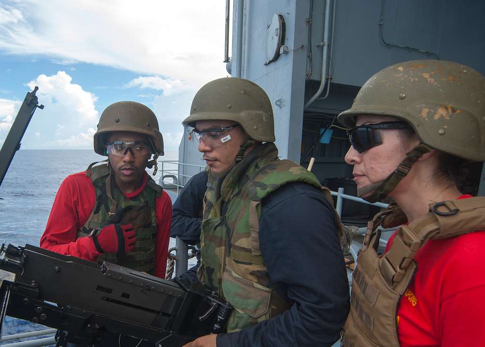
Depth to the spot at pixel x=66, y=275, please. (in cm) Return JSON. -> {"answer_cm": 82.2}
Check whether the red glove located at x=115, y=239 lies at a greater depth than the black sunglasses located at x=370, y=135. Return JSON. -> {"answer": true}
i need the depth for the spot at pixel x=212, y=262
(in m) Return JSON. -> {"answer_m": 0.918}
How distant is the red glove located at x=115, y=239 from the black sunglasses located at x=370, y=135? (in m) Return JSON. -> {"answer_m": 0.759}
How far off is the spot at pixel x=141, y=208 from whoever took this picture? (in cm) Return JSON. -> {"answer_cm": 122.4}
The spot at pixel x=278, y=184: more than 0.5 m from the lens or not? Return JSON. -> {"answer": true}
